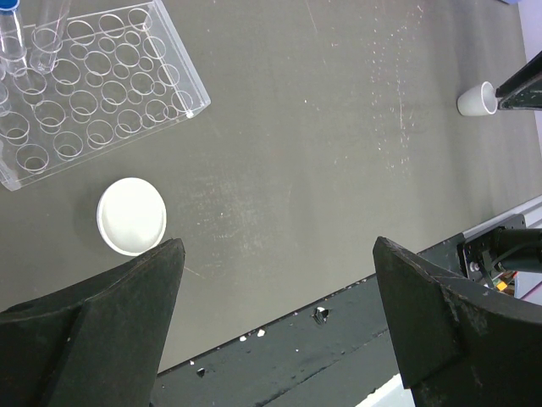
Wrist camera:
Distance from the point at (188, 296) to the point at (62, 389)? Use cm.
=> 18.6 cm
how far past the point at (188, 296) is the point at (511, 43), depth-wise
Use cm.
=> 33.1 cm
For this image, determine the depth of the point at (163, 151). Use cm.
=> 24.9 cm
Report the depth value at the point at (135, 119). Use cm.
=> 23.8 cm
Range to the point at (62, 389)? Use cm.
=> 7.1 cm
What's the as-the-crow-flies distance from the point at (511, 43) to the point at (163, 151)? Use cm.
=> 65.4 cm
Is the point at (336, 385) located more distant from the camera compared to the point at (191, 17)?
=> yep
In three-dimensional space, how far apart are the point at (336, 385) and the point at (191, 17)? Use cm.
=> 35.5 cm
